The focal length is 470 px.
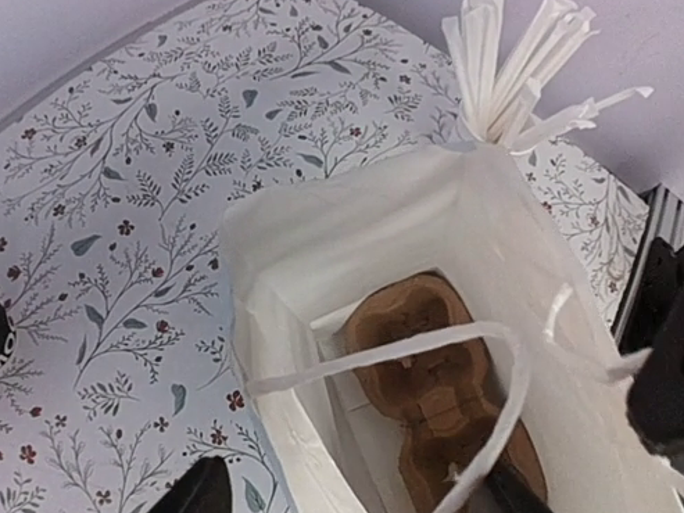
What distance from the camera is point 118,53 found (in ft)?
1.763

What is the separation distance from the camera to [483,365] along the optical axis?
1.163 ft

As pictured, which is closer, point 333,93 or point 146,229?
point 146,229

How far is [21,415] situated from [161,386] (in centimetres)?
13.8

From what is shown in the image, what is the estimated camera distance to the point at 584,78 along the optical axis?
58.4cm

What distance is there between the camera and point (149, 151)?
0.479 meters

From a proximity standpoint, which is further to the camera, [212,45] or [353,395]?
[212,45]

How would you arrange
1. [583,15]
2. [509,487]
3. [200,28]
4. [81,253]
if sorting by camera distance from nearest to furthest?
[509,487]
[583,15]
[81,253]
[200,28]

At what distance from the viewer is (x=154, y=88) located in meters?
0.520

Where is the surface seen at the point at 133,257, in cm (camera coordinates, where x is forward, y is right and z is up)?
(42.4, -19.9, -0.2)

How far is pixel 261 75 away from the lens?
1.825 feet

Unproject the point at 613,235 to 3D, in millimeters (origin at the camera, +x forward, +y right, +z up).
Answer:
(547, 354, 26)

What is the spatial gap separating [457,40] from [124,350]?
0.389 meters

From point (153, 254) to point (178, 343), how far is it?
0.301 feet

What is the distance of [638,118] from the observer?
1.872 ft

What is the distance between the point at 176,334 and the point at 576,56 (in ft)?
2.014

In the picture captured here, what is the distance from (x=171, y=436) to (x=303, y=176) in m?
0.292

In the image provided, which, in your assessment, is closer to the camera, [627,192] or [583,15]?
[583,15]

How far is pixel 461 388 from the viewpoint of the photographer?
35.3cm

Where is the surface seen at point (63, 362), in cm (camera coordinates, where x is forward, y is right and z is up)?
(36.7, -24.9, -9.6)

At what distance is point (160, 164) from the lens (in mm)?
474

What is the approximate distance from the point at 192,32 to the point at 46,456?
21.21 inches

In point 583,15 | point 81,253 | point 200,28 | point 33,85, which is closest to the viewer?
point 583,15
